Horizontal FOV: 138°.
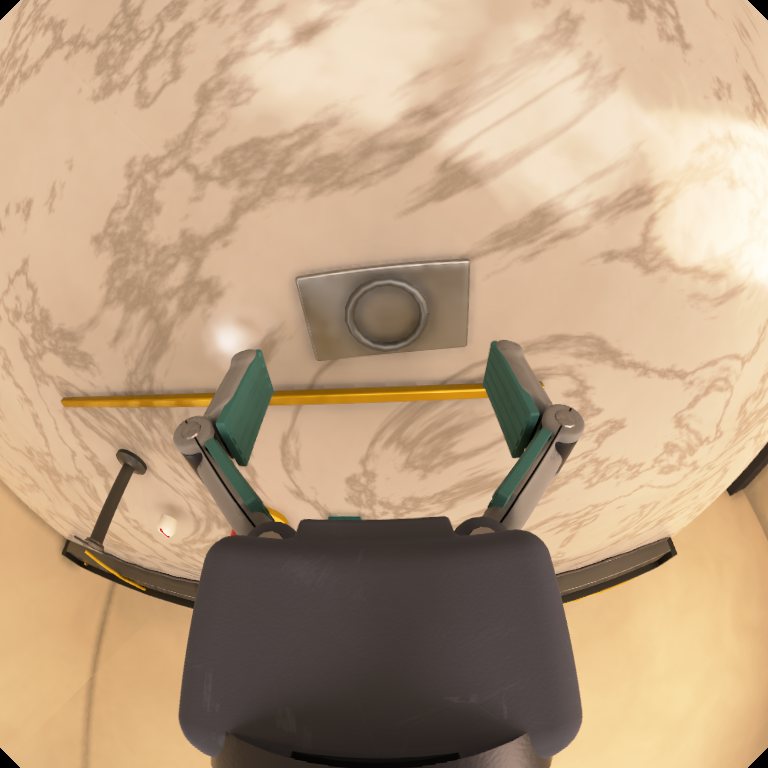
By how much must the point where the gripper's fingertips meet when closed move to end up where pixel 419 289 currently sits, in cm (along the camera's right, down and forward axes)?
(2.3, -4.5, 3.6)

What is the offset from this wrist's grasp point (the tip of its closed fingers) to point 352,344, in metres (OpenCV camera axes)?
(-0.017, -0.017, 0.063)

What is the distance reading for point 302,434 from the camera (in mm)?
259

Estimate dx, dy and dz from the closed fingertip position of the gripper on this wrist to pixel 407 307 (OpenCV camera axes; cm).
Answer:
(1.7, -3.7, 4.7)

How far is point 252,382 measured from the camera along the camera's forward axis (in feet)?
0.385

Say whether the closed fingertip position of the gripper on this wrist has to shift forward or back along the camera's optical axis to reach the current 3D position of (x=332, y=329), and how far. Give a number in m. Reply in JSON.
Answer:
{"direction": "forward", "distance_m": 0.055}

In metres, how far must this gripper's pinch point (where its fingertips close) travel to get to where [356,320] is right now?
0.061

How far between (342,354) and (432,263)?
8.1 cm

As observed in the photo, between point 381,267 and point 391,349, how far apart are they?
0.051 meters

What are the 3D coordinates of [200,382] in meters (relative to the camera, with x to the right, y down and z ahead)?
(-0.143, -0.001, 0.220)

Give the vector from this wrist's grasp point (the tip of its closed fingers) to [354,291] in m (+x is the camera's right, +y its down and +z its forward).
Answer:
(-0.013, -0.044, 0.036)

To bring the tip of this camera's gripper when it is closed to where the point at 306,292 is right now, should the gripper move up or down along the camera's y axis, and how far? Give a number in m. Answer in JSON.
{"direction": "up", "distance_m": 0.045}

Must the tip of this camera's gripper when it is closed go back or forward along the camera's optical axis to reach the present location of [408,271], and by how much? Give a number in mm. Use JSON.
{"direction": "forward", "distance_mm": 32}

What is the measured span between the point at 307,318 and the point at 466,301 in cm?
9.6

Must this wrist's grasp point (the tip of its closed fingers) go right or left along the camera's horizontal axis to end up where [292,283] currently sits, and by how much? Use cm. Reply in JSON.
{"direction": "left", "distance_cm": 5.0}

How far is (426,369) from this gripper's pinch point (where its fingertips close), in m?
0.088

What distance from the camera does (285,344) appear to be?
0.202 meters

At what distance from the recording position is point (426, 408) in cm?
24.2

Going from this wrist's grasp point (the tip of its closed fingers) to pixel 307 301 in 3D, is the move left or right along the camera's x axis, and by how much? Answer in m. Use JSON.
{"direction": "left", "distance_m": 0.041}

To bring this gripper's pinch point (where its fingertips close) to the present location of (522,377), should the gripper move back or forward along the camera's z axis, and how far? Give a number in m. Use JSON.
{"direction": "back", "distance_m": 0.029}
